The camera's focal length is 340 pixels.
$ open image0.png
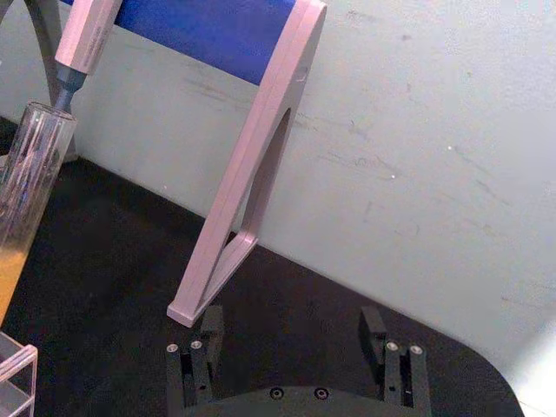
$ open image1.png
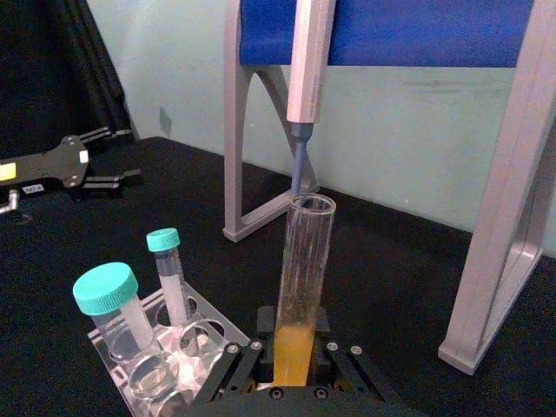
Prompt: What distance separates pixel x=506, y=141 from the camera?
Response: Around 0.198 m

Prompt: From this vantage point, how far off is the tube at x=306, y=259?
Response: Around 0.123 m

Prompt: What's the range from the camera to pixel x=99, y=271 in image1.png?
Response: Around 0.213 m

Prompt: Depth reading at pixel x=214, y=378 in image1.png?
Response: Around 0.120 m

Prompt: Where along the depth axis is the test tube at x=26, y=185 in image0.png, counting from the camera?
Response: Around 0.129 m

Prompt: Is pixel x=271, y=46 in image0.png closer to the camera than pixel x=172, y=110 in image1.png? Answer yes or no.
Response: Yes

